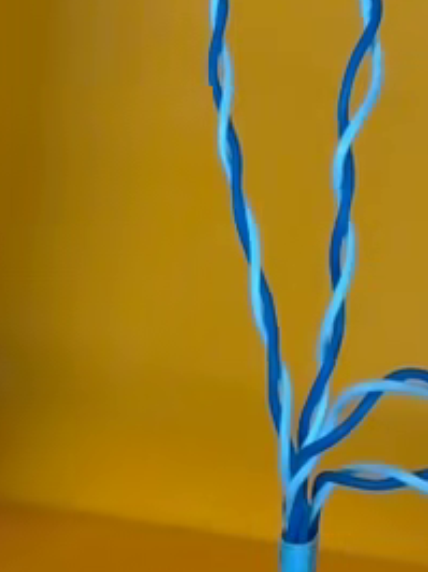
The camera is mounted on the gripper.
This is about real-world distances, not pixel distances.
- Please estimate how far the spot at (418, 274) lies from the spot at (407, 205).
- about 19 millimeters
- Please estimate how far the spot at (136, 166) lies from the spot at (239, 222).
- about 30 millimeters
- Please estimate how far the spot at (151, 265) lies from the spot at (134, 121).
- about 38 millimeters
- I'd like the distance from the camera to the spot at (151, 265).
- about 227 millimeters
- From the camera, how far is the spot at (407, 205)?
- about 217 millimeters
- Estimate how far from the lens the spot at (134, 121) is.
- about 214 millimeters
